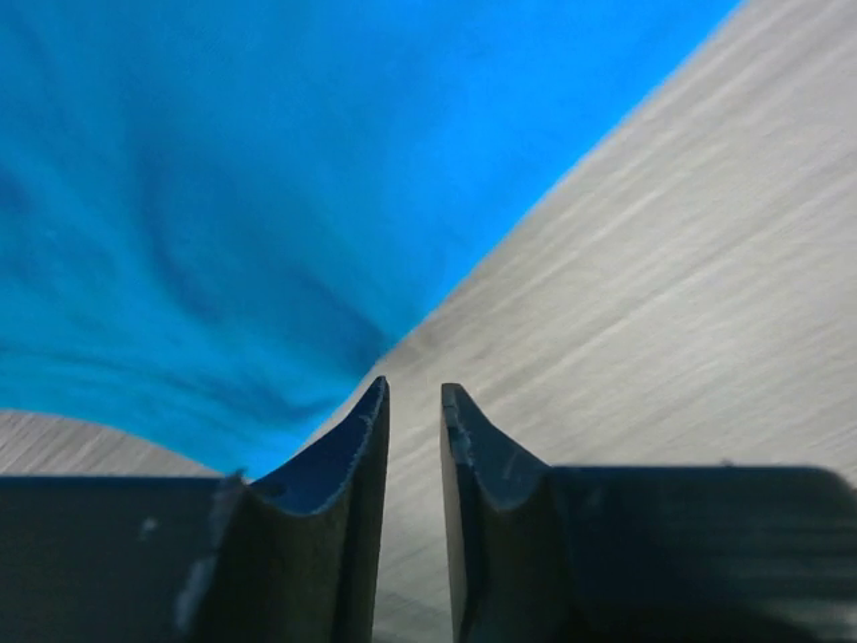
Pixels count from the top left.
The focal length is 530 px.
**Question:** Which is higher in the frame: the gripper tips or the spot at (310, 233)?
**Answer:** In the frame, the spot at (310, 233) appears higher than the gripper tips.

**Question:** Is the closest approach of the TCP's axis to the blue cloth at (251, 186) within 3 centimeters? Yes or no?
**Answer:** No

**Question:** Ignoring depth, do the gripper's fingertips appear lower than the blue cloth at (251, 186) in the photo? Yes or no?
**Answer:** Yes.

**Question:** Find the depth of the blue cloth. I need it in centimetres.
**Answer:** Roughly 11.5 centimeters from the viewpoint.

